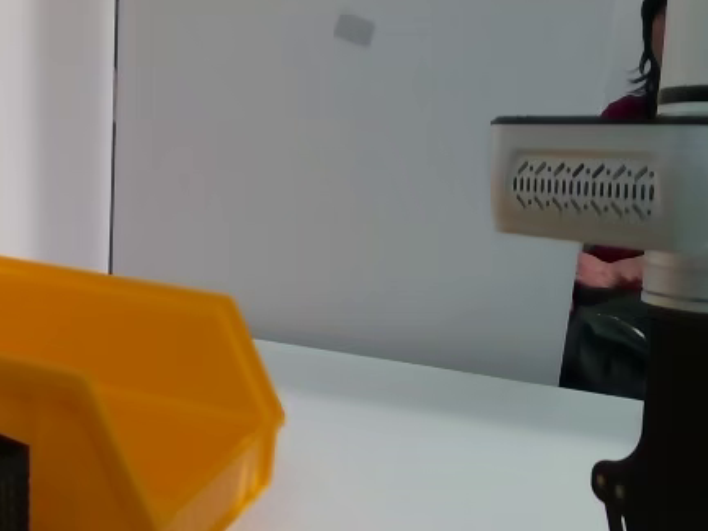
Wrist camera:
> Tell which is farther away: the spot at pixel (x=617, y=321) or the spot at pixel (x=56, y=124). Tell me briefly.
That's the spot at pixel (x=617, y=321).
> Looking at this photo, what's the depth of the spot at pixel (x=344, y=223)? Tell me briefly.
Somewhere near 82.7 cm.
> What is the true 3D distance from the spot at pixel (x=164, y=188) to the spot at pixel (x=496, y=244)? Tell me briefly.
I get 28.2 cm.
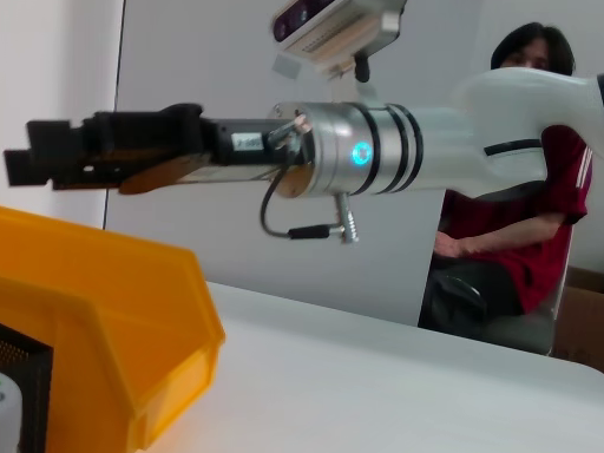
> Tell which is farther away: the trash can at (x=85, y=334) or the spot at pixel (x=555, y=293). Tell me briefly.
That's the spot at pixel (x=555, y=293).
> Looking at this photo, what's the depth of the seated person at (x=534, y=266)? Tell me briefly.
Somewhere near 205.6 cm.
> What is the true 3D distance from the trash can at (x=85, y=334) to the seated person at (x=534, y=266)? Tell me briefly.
I get 182.6 cm.
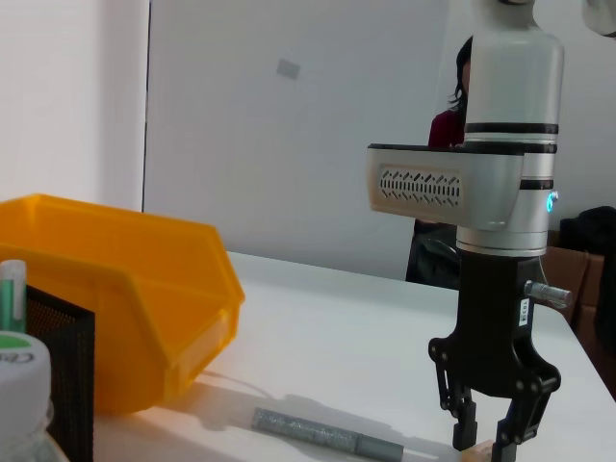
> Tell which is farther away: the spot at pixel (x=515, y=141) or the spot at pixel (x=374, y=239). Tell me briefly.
That's the spot at pixel (x=374, y=239).
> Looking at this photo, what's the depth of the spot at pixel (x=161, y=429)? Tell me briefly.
Somewhere near 42.6 cm.
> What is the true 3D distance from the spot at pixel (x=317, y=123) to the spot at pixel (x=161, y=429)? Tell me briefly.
I get 48.7 cm.
